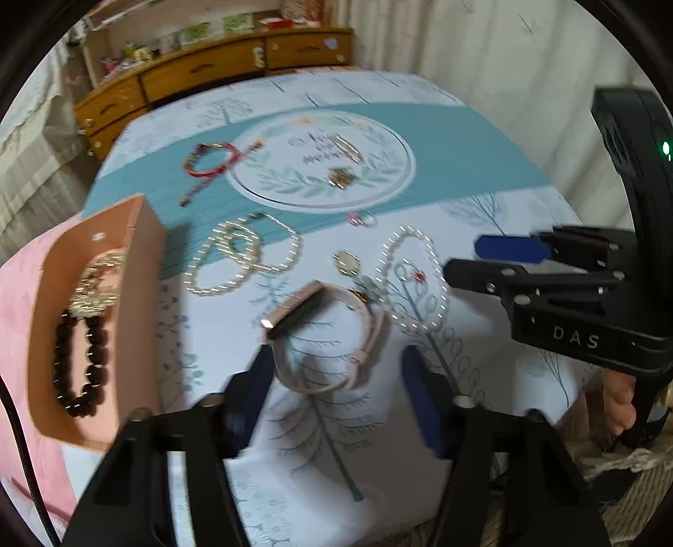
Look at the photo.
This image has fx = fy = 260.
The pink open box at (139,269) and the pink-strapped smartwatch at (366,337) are 158 millimeters apart.
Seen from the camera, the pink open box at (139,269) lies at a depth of 140 millimeters.
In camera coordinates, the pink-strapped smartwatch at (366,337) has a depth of 151 millimeters.
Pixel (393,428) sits 133 millimeters from the camera.
